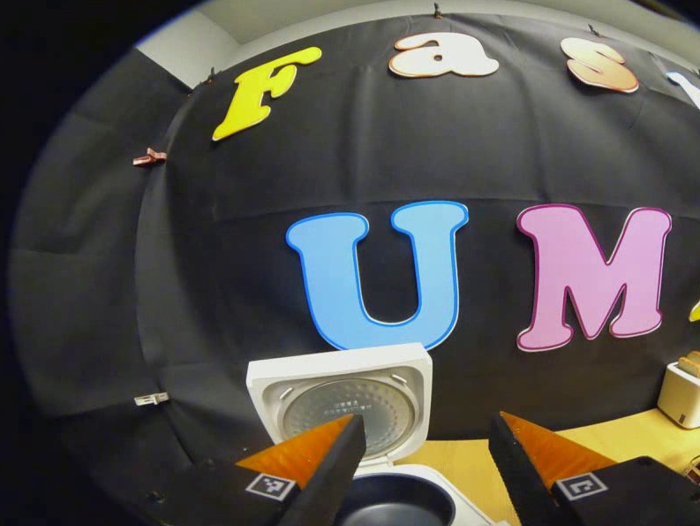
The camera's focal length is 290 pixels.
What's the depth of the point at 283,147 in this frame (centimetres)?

55.2 centimeters.

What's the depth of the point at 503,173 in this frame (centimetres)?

41.6 centimeters.

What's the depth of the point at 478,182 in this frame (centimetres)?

43.1 centimeters.

